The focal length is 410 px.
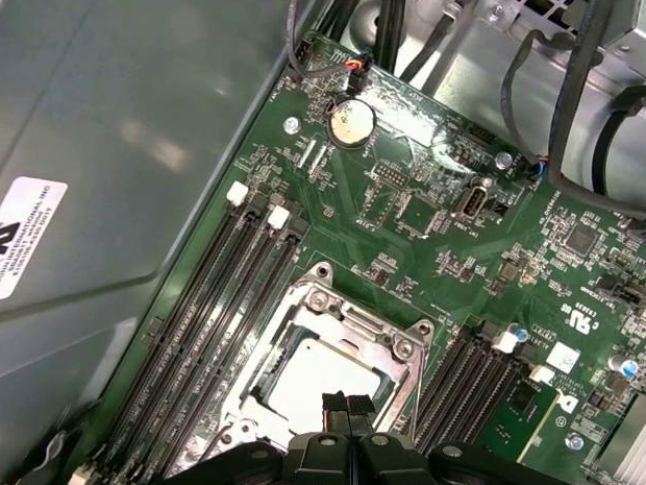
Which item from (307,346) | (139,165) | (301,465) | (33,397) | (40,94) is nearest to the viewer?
(40,94)

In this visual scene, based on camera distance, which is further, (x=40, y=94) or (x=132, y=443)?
(x=132, y=443)

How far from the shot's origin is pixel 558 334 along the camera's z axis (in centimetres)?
19.8

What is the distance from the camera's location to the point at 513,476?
0.302 feet

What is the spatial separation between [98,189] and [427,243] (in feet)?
0.463

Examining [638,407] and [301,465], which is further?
[638,407]

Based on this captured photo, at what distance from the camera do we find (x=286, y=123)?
0.634 ft

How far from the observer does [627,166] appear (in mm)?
207

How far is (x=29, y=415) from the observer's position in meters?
0.150

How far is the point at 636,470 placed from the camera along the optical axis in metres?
0.188

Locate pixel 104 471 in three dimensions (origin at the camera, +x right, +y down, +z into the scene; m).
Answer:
(-0.100, 0.105, 0.184)

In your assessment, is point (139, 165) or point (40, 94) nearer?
point (40, 94)

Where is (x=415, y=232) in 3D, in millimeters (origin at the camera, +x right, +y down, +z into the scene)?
(44, -5, 196)

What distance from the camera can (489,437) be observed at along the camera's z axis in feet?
0.617

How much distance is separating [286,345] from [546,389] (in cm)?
11.5

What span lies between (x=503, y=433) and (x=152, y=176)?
17.8cm

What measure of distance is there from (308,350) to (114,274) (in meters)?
0.090

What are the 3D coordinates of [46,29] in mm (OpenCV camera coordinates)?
(-45, -35, 67)

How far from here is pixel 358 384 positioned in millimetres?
190

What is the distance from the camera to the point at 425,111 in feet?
0.638

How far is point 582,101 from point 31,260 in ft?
0.792

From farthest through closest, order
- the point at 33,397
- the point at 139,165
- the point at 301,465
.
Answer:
1. the point at 33,397
2. the point at 139,165
3. the point at 301,465

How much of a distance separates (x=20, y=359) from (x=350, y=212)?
0.446ft
